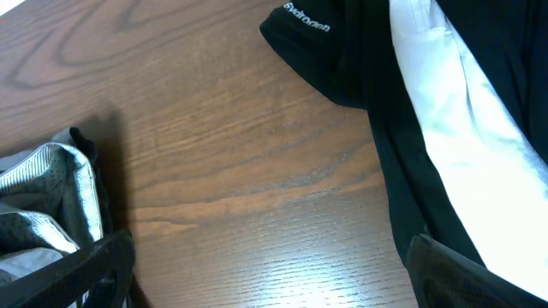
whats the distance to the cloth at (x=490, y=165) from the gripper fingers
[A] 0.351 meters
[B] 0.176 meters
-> B
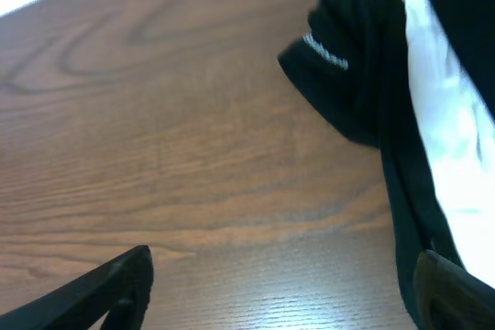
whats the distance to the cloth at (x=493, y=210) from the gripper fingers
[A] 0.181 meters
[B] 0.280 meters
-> A
